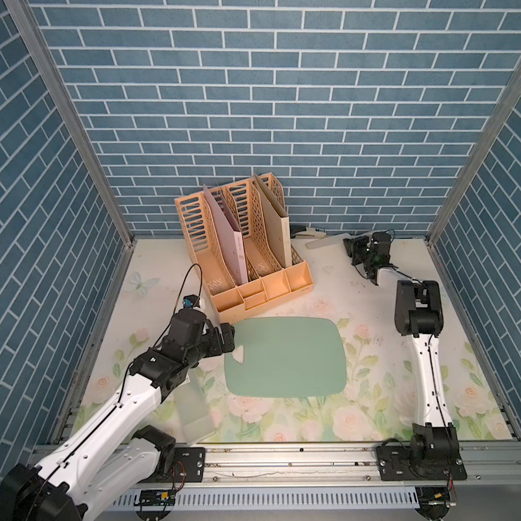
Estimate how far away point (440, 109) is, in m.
0.905
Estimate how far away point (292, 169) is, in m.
1.053
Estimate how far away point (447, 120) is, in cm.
92.8
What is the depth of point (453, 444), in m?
0.662
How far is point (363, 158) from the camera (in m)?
1.015
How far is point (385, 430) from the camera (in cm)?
80.6
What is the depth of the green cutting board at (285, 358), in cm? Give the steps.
Opposite edges: (285, 317), (285, 399)
Actual size ≈ 24.8 cm
Size in pixels = 399 − 317 = 82 px
Focal length ≈ 320 px
Depth = focal length × actual size / size in pixels = 320 × 24.8 / 82 = 96.8 cm
